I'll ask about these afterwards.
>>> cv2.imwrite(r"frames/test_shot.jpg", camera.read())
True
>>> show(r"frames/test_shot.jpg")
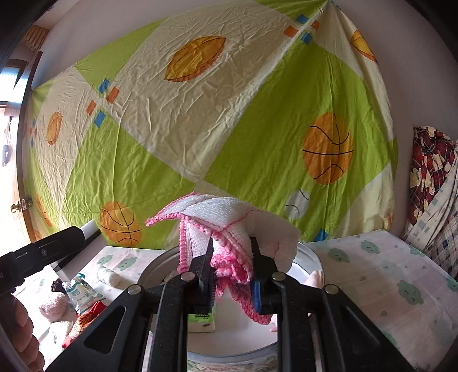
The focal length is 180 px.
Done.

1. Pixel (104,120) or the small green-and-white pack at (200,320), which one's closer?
the small green-and-white pack at (200,320)
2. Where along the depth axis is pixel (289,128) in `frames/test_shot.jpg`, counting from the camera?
approximately 350 mm
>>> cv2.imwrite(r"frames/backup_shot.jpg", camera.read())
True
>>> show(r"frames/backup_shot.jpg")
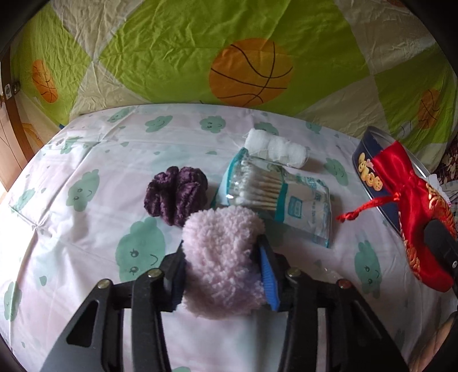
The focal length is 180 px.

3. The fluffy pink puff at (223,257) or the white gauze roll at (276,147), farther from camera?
the white gauze roll
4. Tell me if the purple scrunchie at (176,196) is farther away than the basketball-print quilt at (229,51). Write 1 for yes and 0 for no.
0
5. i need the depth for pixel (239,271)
approximately 91 mm
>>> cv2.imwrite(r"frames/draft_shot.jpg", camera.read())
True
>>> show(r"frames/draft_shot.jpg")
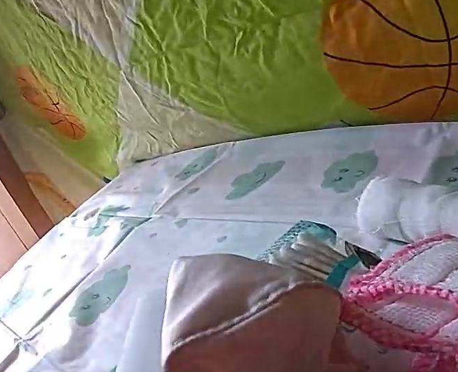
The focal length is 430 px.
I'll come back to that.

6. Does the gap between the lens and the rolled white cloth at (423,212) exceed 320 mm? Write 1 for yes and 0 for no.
0
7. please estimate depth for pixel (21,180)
approximately 796 mm
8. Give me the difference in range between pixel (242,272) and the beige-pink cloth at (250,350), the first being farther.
approximately 22 mm
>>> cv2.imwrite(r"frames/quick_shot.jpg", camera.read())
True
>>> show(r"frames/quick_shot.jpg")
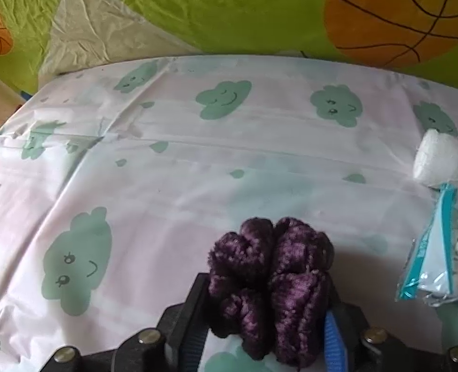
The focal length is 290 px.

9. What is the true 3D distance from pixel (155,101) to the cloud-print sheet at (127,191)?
approximately 115 mm
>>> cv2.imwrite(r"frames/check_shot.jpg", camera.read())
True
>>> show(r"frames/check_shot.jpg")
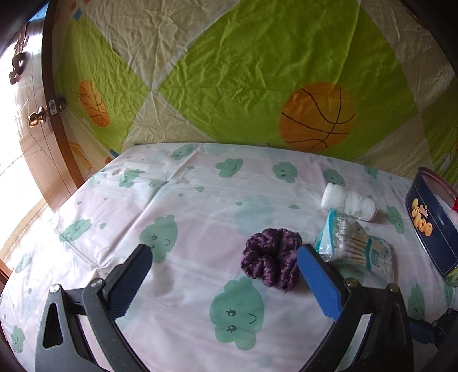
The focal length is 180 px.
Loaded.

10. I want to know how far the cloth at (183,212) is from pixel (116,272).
approximately 149 mm
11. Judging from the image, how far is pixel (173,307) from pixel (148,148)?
approximately 370 mm
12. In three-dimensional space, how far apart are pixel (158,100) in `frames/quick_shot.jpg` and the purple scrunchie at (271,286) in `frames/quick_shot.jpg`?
approximately 212 mm
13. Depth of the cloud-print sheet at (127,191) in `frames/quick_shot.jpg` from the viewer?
approximately 179 mm
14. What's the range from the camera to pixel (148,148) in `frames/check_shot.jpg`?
approximately 392 mm
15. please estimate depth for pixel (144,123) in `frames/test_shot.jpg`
approximately 341 mm
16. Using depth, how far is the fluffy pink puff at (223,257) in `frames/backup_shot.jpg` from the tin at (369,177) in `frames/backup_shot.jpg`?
approximately 250 mm
